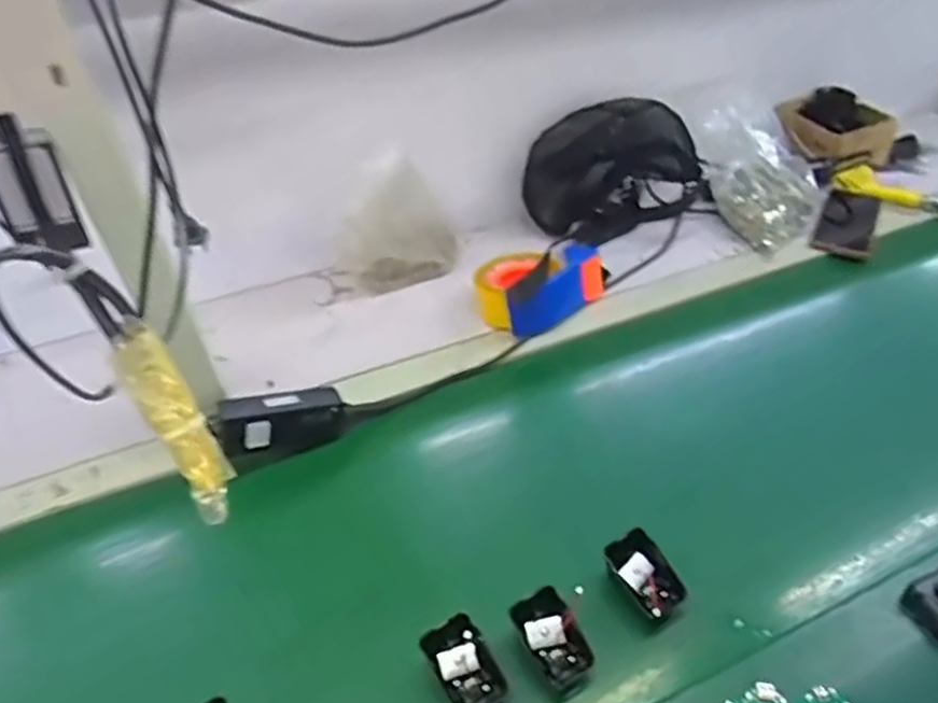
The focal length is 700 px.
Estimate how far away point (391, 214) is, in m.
0.853
